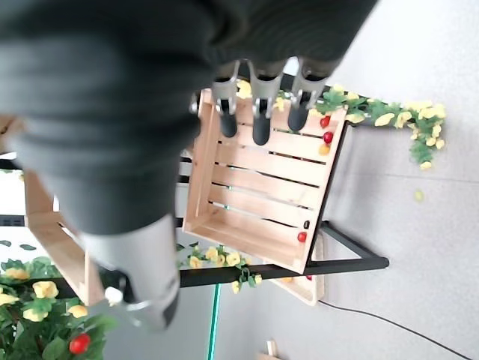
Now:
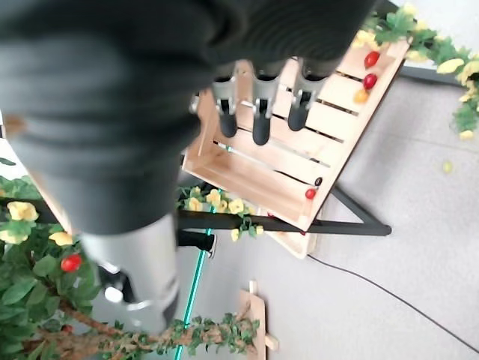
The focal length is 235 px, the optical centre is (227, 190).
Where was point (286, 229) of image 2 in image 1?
[284, 275]
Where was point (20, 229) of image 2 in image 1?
[42, 306]
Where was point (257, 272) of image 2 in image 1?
[273, 328]
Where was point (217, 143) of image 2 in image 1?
[212, 203]
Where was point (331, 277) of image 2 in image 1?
[345, 320]
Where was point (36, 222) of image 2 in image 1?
[56, 298]
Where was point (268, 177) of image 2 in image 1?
[261, 226]
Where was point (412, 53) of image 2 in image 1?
[350, 116]
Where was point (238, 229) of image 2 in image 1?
[237, 280]
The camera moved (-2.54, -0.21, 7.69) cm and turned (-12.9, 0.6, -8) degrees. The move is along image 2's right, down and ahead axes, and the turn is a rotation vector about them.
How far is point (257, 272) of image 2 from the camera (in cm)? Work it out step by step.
Same point in image 1: (273, 328)
Lens distortion: small
Without the rotation = (273, 328) rotated by (12.9, -0.6, 8) degrees = (252, 268)
Parallax in x = 252 - 257 = -5 px, too small to triangulate
Depth ~ 145.7 cm
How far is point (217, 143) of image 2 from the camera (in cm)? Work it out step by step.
Same point in image 1: (212, 203)
Lens distortion: small
Without the rotation = (212, 203) rotated by (12.9, -0.6, 8) degrees = (211, 147)
Parallax in x = 211 - 217 = -6 px, too small to triangulate
Depth ~ 71.8 cm
